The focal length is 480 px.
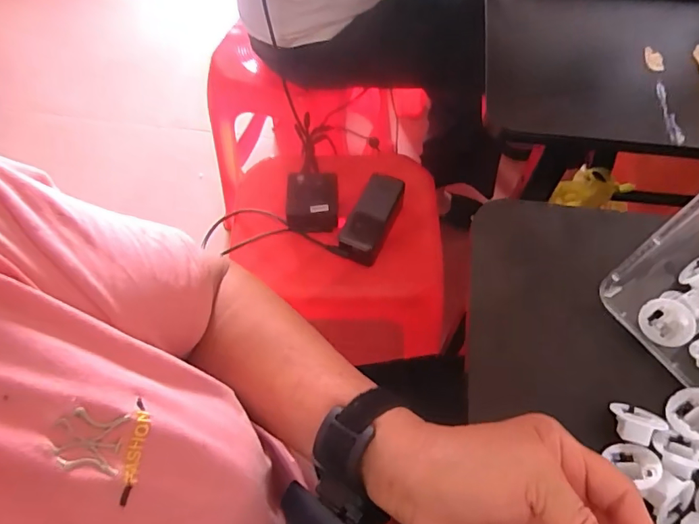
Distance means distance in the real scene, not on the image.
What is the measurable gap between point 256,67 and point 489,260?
66.2cm

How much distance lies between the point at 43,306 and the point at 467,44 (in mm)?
773

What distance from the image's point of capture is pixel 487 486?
0.761 ft

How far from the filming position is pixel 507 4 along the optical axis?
1.797ft

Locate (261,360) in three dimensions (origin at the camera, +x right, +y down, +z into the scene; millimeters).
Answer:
(-59, 66, 328)

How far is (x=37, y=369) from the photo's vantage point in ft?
0.66

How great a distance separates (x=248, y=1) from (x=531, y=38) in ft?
1.36

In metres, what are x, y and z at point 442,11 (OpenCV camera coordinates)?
(0.153, -0.413, 0.789)

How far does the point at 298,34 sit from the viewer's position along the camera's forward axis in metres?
0.73

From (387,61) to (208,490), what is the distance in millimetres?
793

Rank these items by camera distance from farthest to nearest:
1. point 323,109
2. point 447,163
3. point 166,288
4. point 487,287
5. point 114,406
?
1. point 447,163
2. point 323,109
3. point 487,287
4. point 166,288
5. point 114,406

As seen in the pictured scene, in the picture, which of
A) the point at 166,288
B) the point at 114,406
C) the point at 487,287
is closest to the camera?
the point at 114,406

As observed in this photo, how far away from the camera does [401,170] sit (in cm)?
72.6

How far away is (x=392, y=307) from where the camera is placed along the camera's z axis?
0.69 metres

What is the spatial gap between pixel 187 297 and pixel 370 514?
174 millimetres

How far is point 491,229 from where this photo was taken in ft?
1.30

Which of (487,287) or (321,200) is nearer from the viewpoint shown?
(487,287)

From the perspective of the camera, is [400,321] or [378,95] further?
[378,95]

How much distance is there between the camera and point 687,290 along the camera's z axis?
1.096 ft

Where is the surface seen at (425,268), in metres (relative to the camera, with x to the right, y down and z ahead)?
(0.111, 0.009, 0.703)

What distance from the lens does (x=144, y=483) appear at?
0.22 meters

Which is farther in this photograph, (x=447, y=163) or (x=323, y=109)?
(x=447, y=163)

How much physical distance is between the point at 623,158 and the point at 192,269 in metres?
0.51
